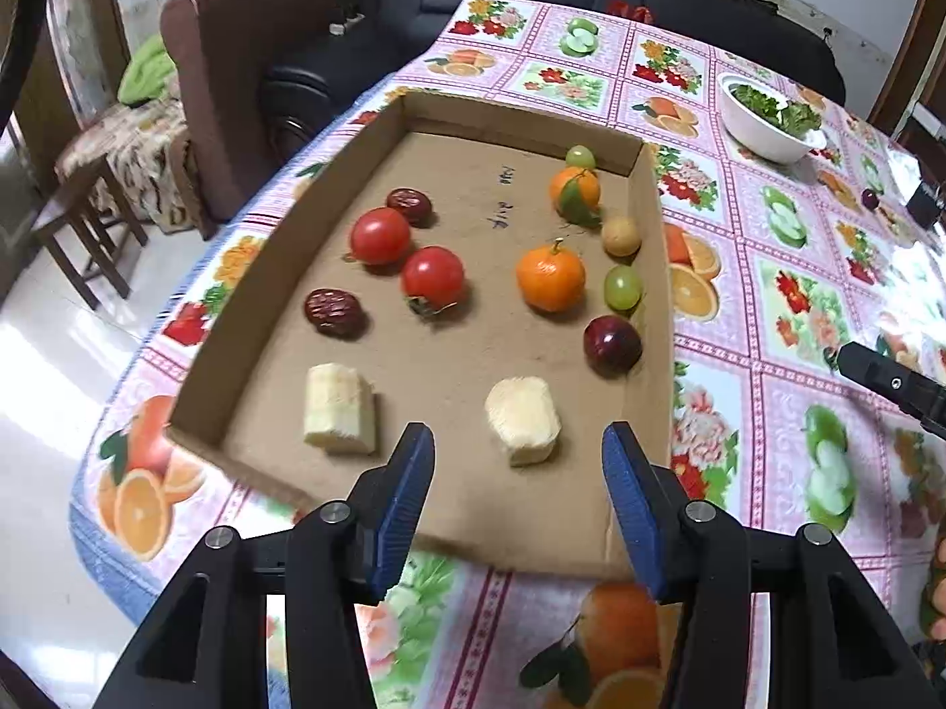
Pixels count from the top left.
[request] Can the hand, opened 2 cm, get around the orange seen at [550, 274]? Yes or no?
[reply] no
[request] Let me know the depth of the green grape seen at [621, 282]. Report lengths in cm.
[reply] The camera is 22.4 cm from the green grape seen at [621, 282].
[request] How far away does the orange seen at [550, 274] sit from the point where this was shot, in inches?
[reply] Estimated at 8.1 in.
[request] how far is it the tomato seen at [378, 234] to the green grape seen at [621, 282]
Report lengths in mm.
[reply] About 135 mm apart.
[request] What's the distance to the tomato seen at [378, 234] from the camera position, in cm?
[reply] Depth: 20.9 cm.
